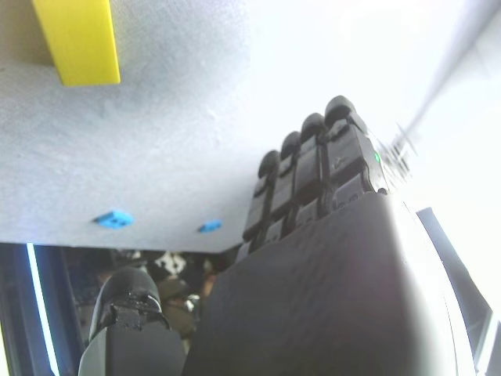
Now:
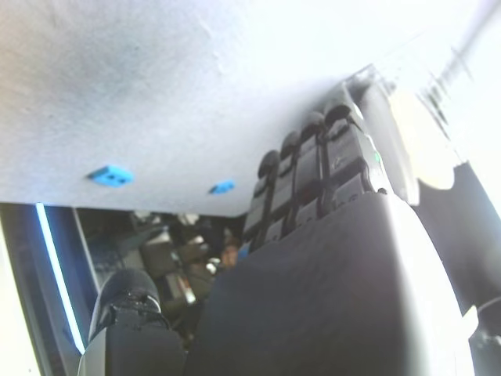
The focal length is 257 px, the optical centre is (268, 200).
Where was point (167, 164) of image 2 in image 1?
[164, 208]
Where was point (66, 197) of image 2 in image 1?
[69, 238]
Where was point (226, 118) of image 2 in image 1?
[220, 172]
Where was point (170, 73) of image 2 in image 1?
[179, 143]
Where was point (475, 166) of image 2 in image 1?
[435, 211]
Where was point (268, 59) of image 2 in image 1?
[257, 131]
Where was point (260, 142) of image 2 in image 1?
[247, 189]
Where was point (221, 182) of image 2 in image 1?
[209, 222]
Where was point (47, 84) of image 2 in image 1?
[82, 153]
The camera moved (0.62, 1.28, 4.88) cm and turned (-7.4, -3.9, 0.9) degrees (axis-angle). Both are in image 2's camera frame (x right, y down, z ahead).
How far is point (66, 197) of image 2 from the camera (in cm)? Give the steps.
Same point in image 1: (69, 238)
Lens distortion: small
Corrected for the turn = (69, 238) rotated by (7.4, 3.9, -0.9) degrees = (98, 206)
Shift in x = 98 - 66 = 32 px
Pixels from centre = 98 - 268 = -170 px
Depth = (focal length × move right - pixels from centre × move ahead) / shift = (257 × 0.62 - (-170) × 4.88) / 32 = (159.34 - (-829.6)) / 32 = 988.94 / 32 = 30.9 cm
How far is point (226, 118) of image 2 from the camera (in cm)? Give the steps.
Same point in image 1: (220, 172)
Lens distortion: small
Corrected for the turn = (220, 172) rotated by (7.4, 3.9, -0.9) degrees = (236, 139)
Shift in y = 139 - 118 = 21 px
Pixels from centre = 139 - 200 = -61 px
Depth = (focal length × move down - pixels from centre × move ahead) / shift = (257 × 1.28 - (-61) × 4.88) / 21 = (328.96 - (-297.68)) / 21 = 626.64 / 21 = 29.8 cm
